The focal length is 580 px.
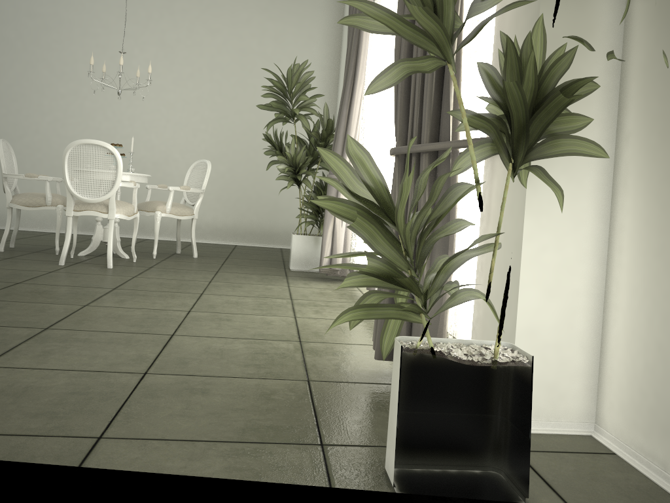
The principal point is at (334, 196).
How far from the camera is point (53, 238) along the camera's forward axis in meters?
6.98

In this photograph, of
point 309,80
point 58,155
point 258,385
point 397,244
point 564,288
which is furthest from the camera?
point 58,155

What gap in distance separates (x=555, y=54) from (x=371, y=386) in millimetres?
1368

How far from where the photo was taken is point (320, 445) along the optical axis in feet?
5.44

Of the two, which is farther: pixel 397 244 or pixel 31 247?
pixel 31 247

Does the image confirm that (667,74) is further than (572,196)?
No

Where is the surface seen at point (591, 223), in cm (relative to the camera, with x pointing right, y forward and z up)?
(86, 193, -9)

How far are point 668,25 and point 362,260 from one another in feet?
9.92

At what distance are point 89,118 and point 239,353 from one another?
636cm

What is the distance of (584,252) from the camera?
1932 millimetres

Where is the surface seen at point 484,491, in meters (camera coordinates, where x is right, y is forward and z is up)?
(0.38, 1.46, -0.74)

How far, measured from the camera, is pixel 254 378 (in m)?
2.22

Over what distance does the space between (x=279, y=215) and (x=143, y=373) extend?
603 centimetres

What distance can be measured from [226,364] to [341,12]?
6.82m

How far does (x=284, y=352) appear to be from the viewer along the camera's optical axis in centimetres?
264

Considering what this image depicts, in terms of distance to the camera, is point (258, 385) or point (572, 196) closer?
point (572, 196)

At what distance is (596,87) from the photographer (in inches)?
64.2

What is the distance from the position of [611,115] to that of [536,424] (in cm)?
106

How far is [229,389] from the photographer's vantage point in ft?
6.81

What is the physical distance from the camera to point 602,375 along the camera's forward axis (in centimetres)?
191

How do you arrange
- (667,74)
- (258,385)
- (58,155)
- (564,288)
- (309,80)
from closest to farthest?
(667,74), (564,288), (258,385), (309,80), (58,155)

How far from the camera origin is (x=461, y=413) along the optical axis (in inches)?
62.0

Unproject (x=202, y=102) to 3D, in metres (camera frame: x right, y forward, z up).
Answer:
(-1.85, 8.08, 1.32)
